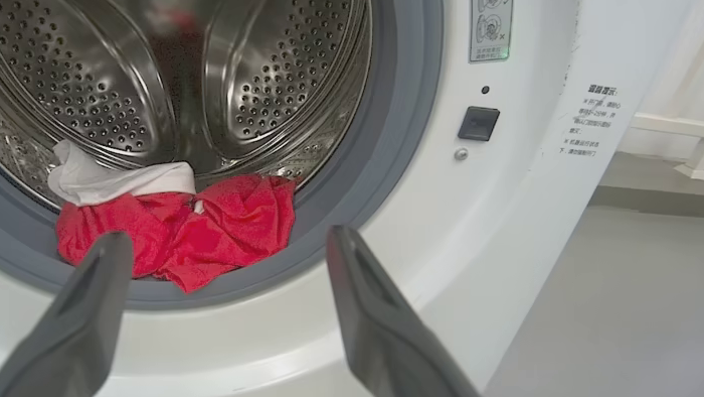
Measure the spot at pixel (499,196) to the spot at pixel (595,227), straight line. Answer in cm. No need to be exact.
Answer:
122
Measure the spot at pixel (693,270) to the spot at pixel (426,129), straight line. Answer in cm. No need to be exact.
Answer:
133
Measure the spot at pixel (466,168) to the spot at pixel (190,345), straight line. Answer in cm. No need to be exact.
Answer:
24
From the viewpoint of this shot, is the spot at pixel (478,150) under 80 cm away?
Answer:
Yes.
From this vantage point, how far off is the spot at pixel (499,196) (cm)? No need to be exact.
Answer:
35
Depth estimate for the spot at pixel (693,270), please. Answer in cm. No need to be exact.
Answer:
138
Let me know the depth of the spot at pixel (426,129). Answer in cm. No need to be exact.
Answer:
33
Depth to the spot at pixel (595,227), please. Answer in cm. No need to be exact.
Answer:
144
